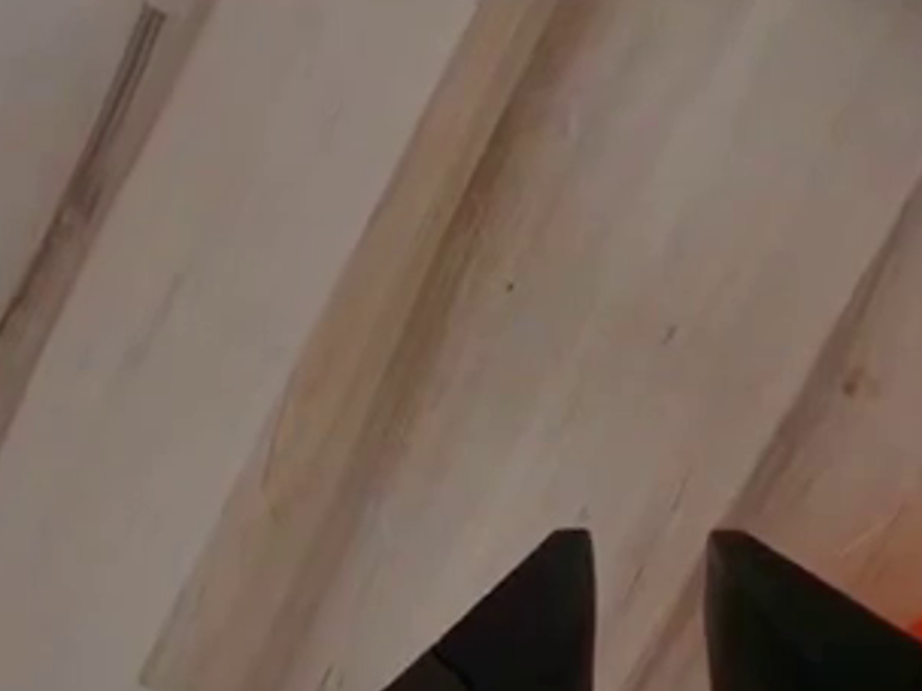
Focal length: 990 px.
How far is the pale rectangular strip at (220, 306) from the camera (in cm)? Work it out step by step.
Actual size ≈ 4.2 cm
Opposite edges: (94, 249), (299, 342)
Apparent size = √((299 − 94)² + (342 − 249)²) = 225 px
Distance = focal length × actual size ÷ apparent size = 990 × 4.2 ÷ 225 = 18.5 cm
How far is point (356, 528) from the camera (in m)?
0.201
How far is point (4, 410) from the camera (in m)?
0.190
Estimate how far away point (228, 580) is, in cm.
20.0
